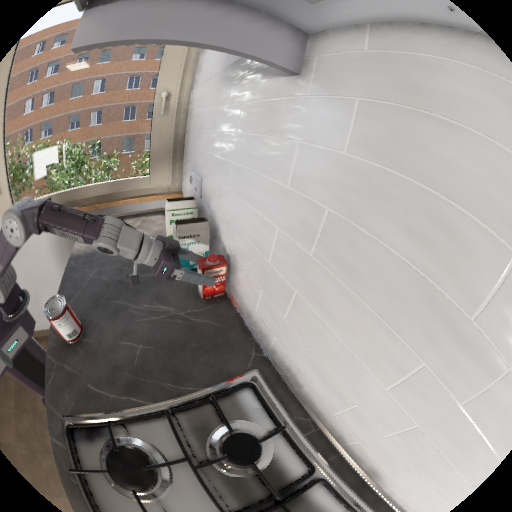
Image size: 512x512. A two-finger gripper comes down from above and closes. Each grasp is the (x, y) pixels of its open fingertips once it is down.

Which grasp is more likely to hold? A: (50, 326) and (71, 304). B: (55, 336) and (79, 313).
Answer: A

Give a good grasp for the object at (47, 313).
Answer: [[49, 325], [71, 304]]

